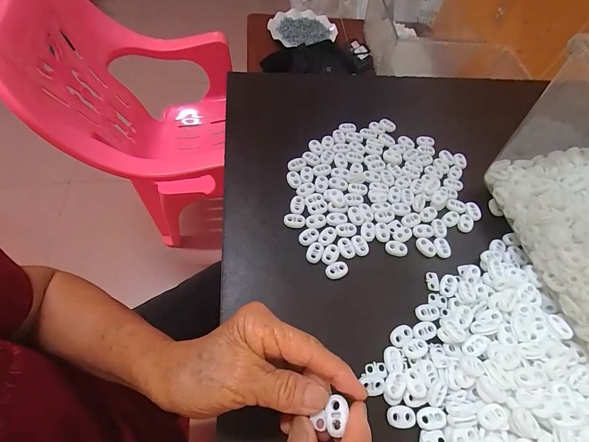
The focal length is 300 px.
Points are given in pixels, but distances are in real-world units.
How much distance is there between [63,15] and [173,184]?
463 mm

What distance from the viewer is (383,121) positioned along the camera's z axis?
0.399 m

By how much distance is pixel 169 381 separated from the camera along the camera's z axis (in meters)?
0.185

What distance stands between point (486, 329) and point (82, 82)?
0.963 meters

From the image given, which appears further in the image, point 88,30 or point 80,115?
point 88,30

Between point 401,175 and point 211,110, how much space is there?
909 millimetres

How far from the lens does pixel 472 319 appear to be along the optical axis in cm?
27.9

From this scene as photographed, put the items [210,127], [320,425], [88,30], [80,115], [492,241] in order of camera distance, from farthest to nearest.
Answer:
[210,127] → [88,30] → [80,115] → [492,241] → [320,425]

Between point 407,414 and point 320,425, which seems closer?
point 320,425

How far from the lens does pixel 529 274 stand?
11.67 inches

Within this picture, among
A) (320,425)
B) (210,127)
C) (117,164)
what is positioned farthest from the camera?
(210,127)

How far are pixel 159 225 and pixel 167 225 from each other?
50 mm

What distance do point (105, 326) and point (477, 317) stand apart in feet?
1.066

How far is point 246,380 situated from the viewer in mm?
176

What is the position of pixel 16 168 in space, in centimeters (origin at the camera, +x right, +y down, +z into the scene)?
(-135.2, -25.8, 146.9)

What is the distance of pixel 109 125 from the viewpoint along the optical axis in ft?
2.597

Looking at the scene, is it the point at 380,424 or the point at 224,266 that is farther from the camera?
the point at 224,266

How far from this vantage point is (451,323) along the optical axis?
0.272 meters

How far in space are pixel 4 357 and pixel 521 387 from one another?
376 mm

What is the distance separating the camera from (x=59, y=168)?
1.503 m

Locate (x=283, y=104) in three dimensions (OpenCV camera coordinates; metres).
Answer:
(-0.020, -0.208, 0.540)

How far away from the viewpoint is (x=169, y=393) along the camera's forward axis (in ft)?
0.601

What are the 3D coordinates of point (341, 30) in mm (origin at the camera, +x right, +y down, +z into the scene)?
(141, -575, 908)
